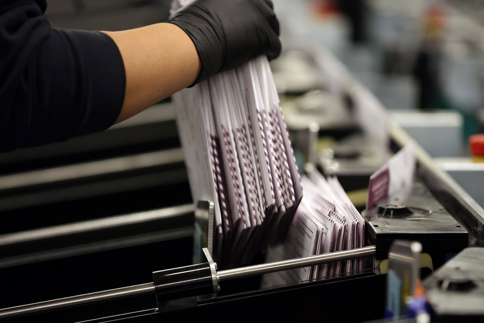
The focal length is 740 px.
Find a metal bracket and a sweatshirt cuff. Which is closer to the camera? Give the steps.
Metal bracket: at (203, 230), depth ≈ 89.7 cm
Sweatshirt cuff: at (100, 80), depth ≈ 77.0 cm
Depths: 77.0 < 89.7
Answer: sweatshirt cuff
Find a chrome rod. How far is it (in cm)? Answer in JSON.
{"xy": [295, 263], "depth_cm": 81.6}
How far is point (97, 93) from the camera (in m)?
0.770
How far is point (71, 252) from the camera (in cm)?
107.6
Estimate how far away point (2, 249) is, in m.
1.012
